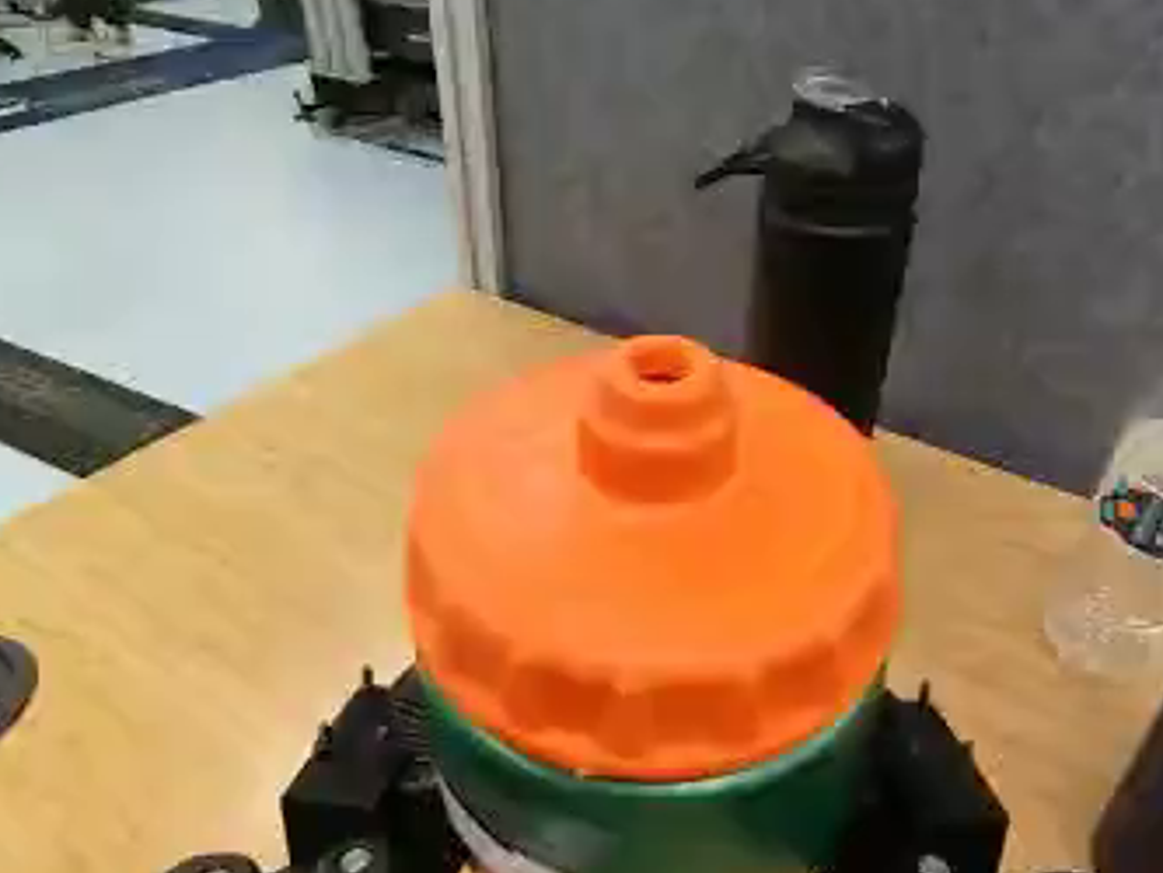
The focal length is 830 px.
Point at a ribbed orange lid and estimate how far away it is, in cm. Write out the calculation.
Position in the image: (654, 536)
Edge pixels: (410, 558), (895, 558)
Size in pixels = 895 - 410 = 485 px
Physical size ≈ 5.9 cm
Depth = focal length · physical size / size in pixels = 830 · 5.9 / 485 = 10.1 cm
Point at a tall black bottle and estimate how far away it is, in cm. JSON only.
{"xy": [839, 162], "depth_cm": 34.5}
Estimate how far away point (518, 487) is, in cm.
10.3
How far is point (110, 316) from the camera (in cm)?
219.2
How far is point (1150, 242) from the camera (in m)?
0.47
